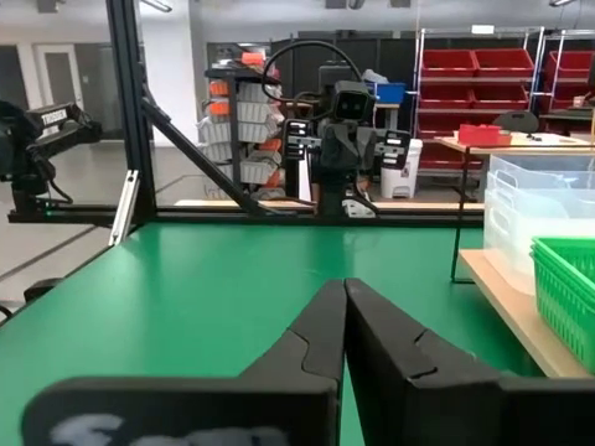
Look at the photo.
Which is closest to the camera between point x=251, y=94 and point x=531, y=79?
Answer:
Point x=251, y=94.
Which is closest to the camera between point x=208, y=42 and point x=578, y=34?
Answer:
Point x=578, y=34.
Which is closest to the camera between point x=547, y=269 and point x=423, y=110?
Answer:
Point x=547, y=269.
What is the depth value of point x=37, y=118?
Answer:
Maybe 0.76 metres.
